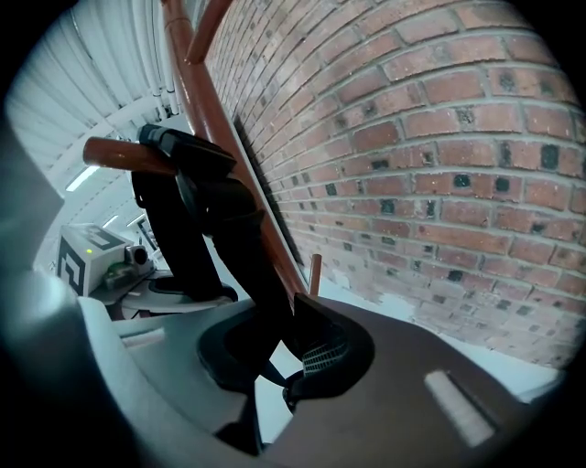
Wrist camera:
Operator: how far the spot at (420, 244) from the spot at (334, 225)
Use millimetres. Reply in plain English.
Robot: The distance of the spot at (420, 244) from the spot at (334, 225) is about 297 mm.
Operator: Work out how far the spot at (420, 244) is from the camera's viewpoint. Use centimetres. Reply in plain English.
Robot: Measured from the camera, the spot at (420, 244) is 27.7 cm away.
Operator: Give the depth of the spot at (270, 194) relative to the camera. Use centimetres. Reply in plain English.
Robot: In camera coordinates, the spot at (270, 194) has a depth of 80.9 cm.
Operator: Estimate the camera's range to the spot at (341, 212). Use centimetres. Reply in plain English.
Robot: The spot at (341, 212) has a depth from the camera of 45.5 cm.
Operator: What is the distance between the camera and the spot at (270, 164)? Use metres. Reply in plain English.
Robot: The spot at (270, 164) lies at roughly 0.626 m from the camera.
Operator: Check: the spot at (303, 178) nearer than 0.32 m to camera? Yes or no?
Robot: No
